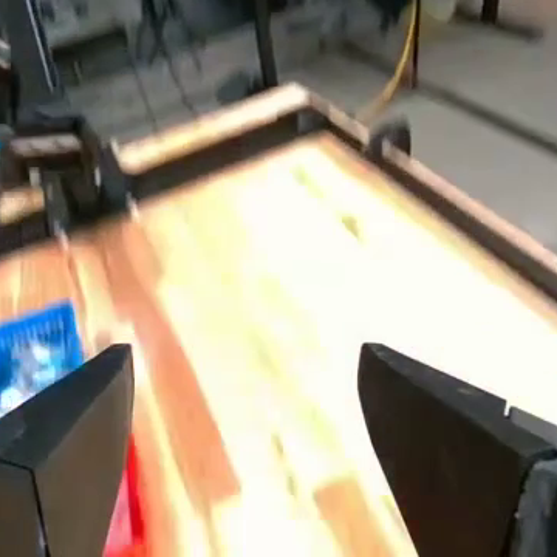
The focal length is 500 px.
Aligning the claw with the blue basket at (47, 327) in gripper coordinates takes 176 millimeters to the left and 172 millimeters down.
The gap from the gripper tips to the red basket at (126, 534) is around 290 millimeters.
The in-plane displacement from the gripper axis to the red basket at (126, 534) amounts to 66 millimeters to the left and 230 millimeters down.
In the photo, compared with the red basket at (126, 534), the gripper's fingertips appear higher.
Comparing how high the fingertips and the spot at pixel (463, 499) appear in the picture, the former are higher.
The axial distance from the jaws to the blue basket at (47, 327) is 371 millimeters.
